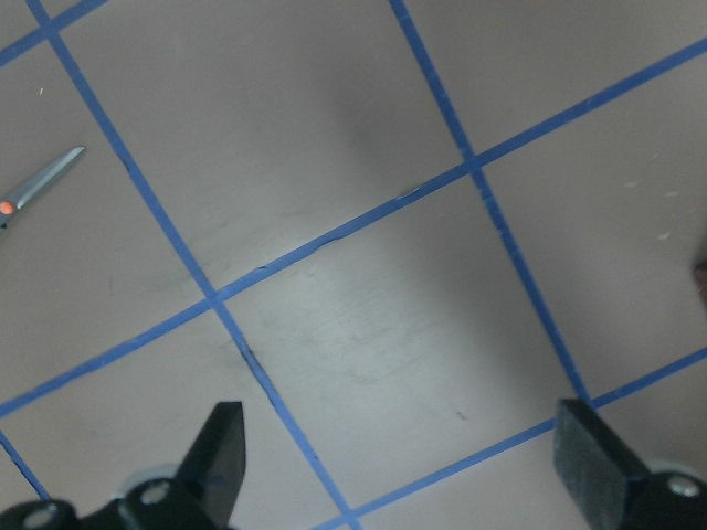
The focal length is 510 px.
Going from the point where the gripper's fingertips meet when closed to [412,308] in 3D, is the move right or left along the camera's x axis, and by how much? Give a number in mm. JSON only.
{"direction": "right", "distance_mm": 33}

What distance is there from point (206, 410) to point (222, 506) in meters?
0.35

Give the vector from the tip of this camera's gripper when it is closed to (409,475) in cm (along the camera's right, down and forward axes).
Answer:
(3.3, 12.9, 29.3)

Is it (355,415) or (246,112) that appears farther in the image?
(355,415)

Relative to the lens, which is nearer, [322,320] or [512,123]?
[512,123]

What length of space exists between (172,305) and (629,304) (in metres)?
0.38

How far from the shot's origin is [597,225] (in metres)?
0.41

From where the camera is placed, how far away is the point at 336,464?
0.45 meters

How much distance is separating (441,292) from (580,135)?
0.539 feet

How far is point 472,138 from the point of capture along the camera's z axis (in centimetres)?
40.2

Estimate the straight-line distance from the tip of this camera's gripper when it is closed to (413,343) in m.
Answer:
0.27

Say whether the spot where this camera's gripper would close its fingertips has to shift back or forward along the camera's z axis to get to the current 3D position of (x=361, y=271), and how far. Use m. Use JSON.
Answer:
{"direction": "forward", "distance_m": 0.260}

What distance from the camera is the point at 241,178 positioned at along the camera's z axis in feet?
1.34

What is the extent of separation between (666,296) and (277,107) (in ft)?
1.15

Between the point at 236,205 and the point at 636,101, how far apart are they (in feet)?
1.06

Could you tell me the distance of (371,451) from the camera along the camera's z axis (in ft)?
1.48

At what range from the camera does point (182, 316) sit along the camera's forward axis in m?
0.43

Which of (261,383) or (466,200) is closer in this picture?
(466,200)

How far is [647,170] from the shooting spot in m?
0.40

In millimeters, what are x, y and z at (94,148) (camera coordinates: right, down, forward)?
(-211, -92, 408)

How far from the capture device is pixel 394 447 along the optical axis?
0.45 meters

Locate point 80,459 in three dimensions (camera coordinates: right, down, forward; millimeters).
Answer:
(-248, 175, 455)

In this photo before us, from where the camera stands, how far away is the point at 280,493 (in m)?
0.46

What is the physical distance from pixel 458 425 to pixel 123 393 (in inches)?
11.53

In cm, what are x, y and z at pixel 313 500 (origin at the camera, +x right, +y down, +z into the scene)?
(-4.1, 21.3, 45.8)
